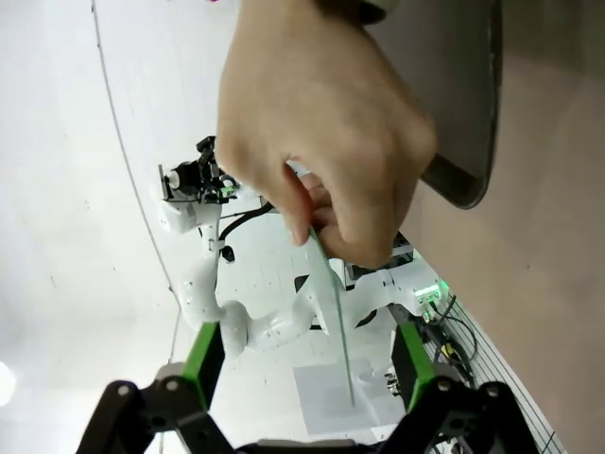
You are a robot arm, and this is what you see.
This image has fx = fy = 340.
Depth reading at point (128, 144)?
A) 36.1 feet B) 8.9 feet C) 18.0 feet
B
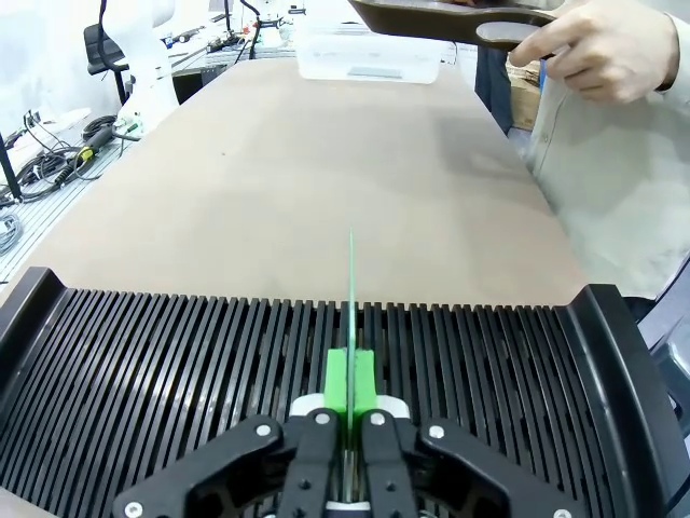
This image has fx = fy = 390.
Depth reading at the black rack seen at (162, 367)?
A) 0.2 feet B) 0.4 feet C) 1.5 feet D) 0.7 feet
D
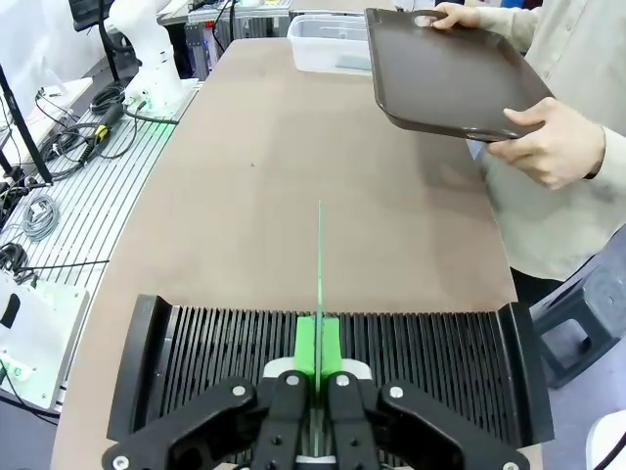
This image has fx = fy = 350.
Depth reading at the board seen at (455, 73)?
A) 1.4 feet B) 2.5 feet
A
